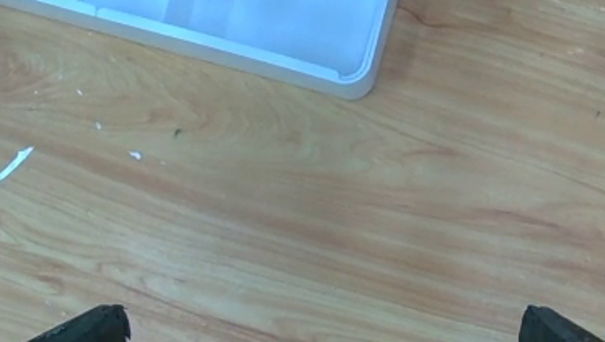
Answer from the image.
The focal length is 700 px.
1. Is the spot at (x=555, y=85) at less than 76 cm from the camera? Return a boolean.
true
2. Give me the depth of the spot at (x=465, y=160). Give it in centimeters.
Looks like 35.5 cm.
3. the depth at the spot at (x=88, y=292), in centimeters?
Somewhere near 37.8 cm.
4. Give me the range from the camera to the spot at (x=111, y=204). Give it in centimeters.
Depth: 38.1 cm.
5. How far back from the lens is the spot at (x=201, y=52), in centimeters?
About 36.0 cm.
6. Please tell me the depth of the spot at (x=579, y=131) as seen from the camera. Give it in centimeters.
34.8 cm, roughly.
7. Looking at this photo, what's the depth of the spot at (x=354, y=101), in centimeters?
The depth is 36.7 cm.
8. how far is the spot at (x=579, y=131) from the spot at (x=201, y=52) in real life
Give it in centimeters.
Around 19.4 cm, point to point.
